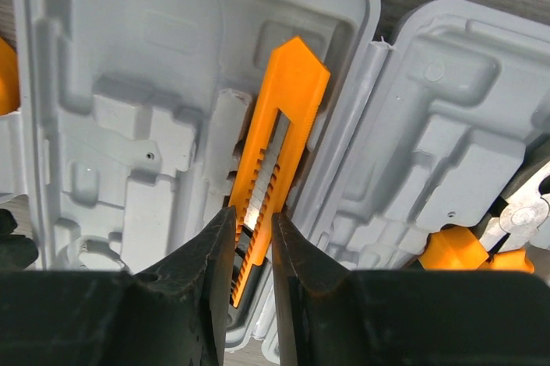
If you push the pliers near (x=484, y=245) toward the centre of the photo, on which side of it are you, right or left?
right
Of the left or right border of the picture, which does the pliers near (x=484, y=245) sit away from?
left
